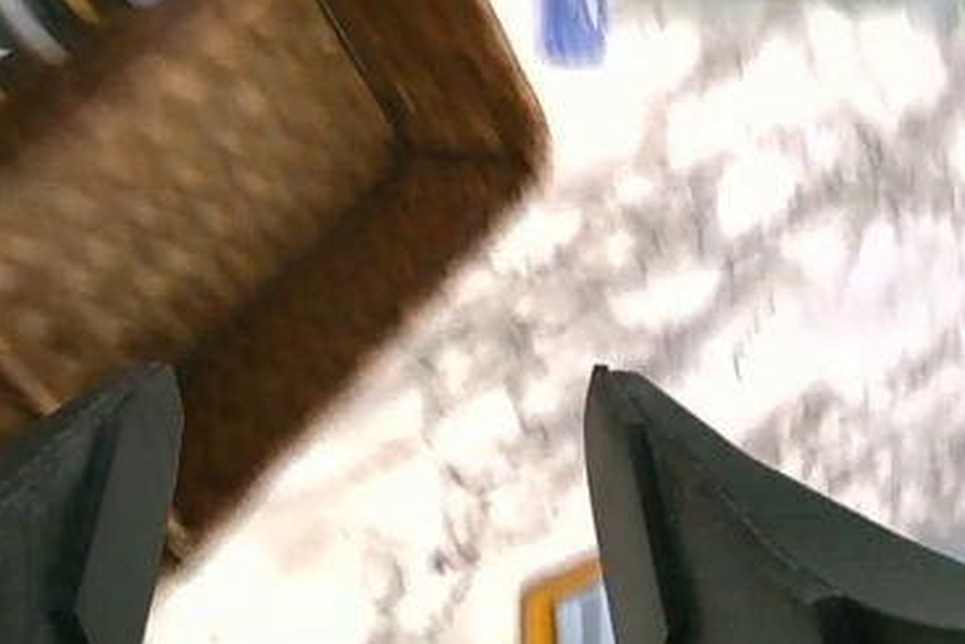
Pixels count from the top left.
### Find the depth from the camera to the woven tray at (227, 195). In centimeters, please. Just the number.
32.4

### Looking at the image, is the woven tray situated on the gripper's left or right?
left

